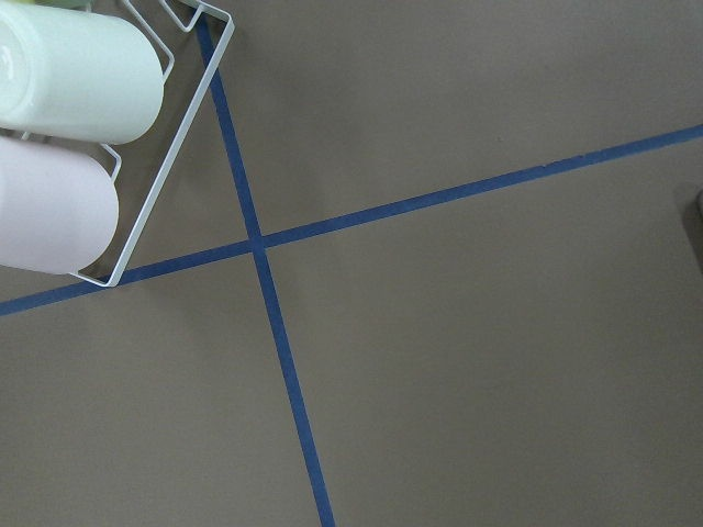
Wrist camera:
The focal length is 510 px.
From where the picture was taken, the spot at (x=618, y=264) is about forty centimetres away.
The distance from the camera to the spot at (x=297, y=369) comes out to thirty-nine centimetres.
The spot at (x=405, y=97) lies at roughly forty centimetres from the camera.
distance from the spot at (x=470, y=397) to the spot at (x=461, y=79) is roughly twenty-five centimetres
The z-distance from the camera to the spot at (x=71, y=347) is thirty-eight centimetres.
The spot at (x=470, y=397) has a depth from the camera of thirty-nine centimetres.
